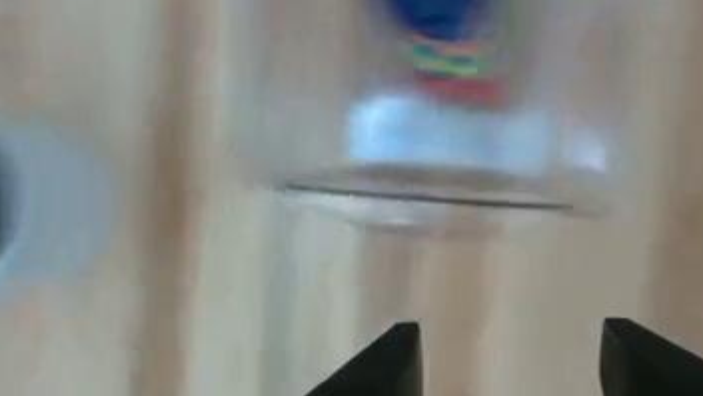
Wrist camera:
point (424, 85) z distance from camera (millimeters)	364
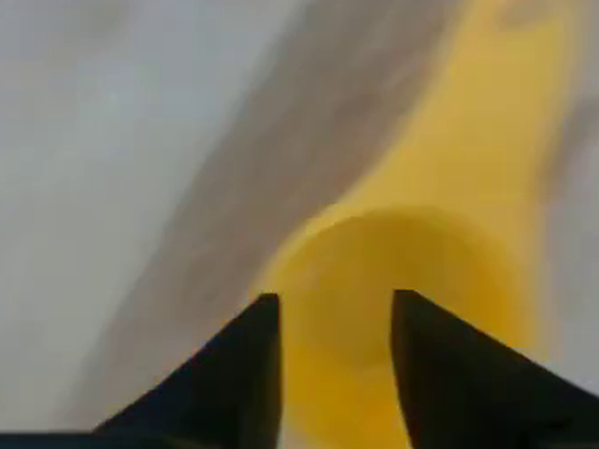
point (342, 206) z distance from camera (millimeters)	188
